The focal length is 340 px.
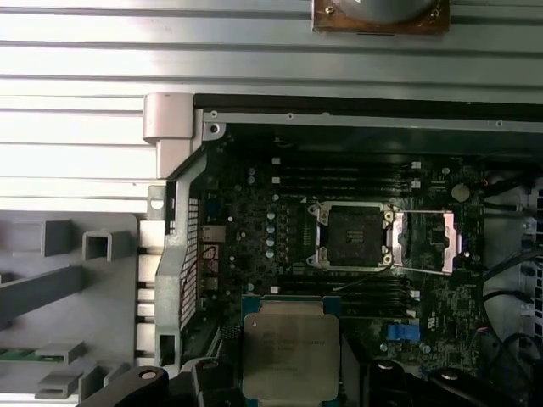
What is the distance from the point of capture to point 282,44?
39.3 cm

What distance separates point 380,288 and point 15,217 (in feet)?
1.379

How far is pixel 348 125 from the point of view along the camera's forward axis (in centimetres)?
21.9

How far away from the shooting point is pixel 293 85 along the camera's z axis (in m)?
0.392

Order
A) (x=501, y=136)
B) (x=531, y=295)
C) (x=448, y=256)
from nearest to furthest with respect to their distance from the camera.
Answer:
1. (x=501, y=136)
2. (x=448, y=256)
3. (x=531, y=295)

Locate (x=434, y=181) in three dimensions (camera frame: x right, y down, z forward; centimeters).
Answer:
(18.1, -2.8, 36.7)

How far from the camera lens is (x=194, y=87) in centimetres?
39.1

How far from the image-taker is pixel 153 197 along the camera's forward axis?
0.766ft

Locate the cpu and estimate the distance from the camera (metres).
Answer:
(290,354), 0.148 metres

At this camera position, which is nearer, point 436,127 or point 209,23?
point 436,127

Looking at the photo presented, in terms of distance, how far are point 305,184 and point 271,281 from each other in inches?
4.40

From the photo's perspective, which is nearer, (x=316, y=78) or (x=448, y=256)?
(x=448, y=256)

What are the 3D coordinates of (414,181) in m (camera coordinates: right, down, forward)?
(0.151, -0.026, 0.350)

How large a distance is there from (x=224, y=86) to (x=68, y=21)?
0.660ft

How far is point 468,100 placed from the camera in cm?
39.2

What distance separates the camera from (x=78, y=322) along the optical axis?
380 millimetres

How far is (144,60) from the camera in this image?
0.392 m

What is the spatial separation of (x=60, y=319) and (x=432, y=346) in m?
0.418
